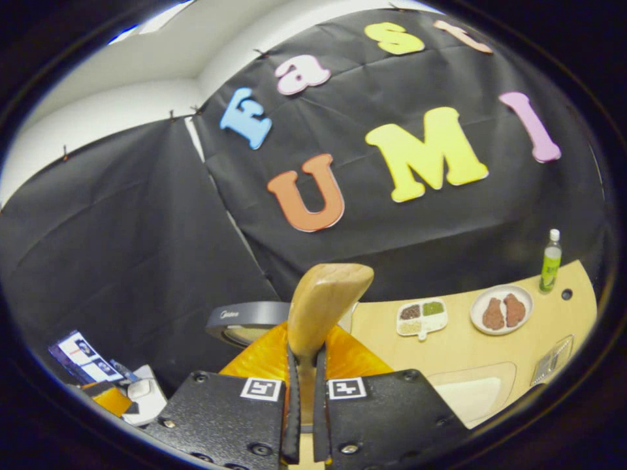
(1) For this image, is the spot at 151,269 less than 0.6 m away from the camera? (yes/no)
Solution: no
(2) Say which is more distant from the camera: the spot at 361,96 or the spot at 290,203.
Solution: As for the spot at 361,96 and the spot at 290,203, the farther away is the spot at 290,203.
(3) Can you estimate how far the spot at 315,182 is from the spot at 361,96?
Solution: Straight-line distance, the spot at 361,96 to the spot at 315,182: 0.447 m.
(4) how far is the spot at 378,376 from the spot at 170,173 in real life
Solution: The spot at 378,376 lies at a distance from the spot at 170,173 of about 1.112 m.
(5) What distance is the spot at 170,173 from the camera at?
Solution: The camera's distance to the spot at 170,173 comes out to 0.807 m.
